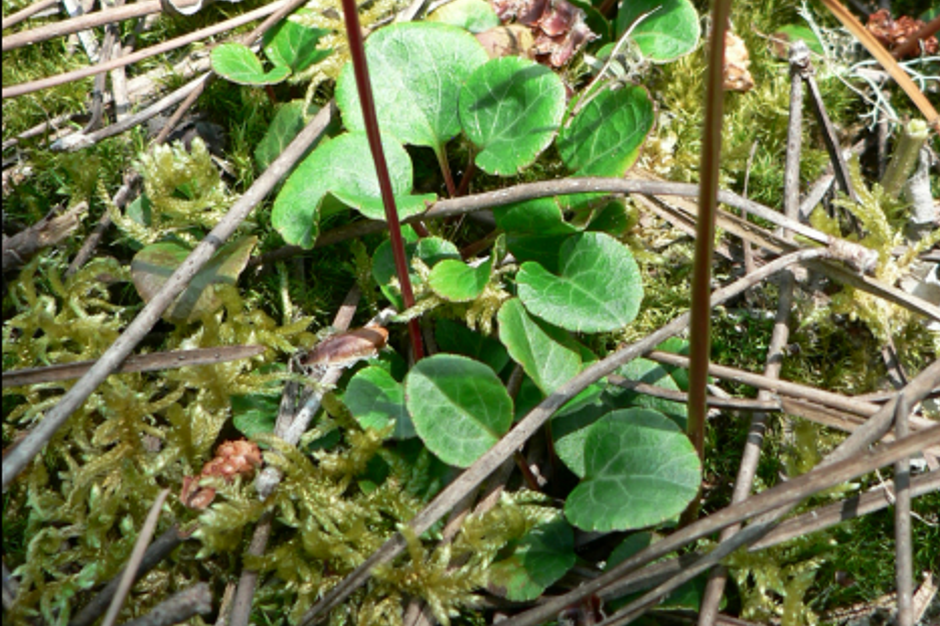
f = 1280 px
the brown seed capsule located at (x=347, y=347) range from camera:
18.2 cm
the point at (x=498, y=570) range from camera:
16.6 cm
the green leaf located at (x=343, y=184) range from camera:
18.3 cm
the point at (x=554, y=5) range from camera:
21.4 cm
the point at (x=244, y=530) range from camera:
17.3 cm
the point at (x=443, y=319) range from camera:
18.9 cm
